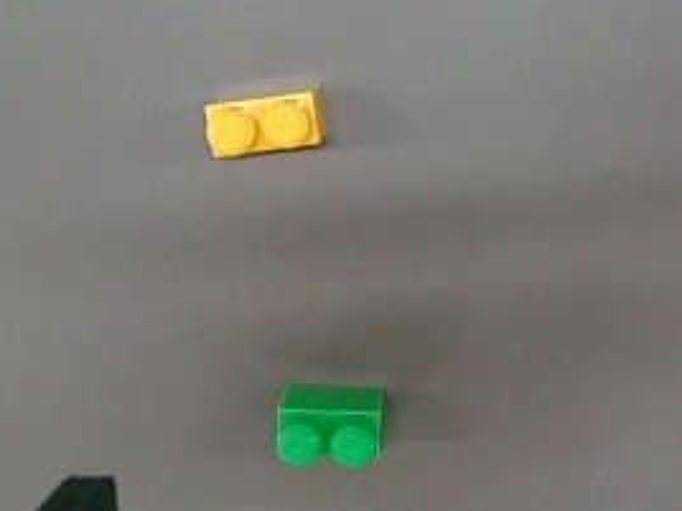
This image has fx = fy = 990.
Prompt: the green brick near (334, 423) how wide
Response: 4.1 centimetres

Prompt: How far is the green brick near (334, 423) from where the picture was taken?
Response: 59.9 centimetres

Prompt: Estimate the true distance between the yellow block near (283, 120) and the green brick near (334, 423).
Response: 18.9 centimetres

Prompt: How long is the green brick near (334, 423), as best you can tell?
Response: 6.1 centimetres

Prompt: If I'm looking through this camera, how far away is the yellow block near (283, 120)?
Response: 56.2 centimetres

